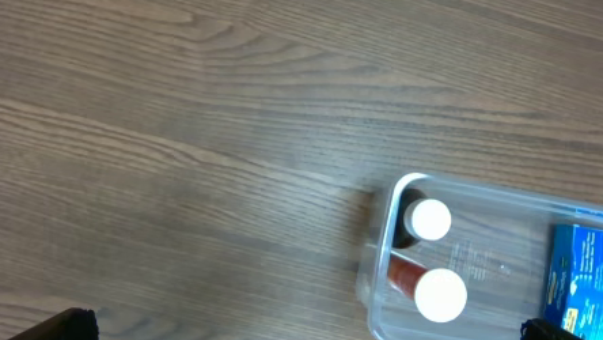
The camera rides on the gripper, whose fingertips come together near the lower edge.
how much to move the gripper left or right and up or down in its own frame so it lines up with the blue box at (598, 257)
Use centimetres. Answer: 27.5 right, 17.5 down
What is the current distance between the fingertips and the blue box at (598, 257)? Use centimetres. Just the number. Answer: 42.1
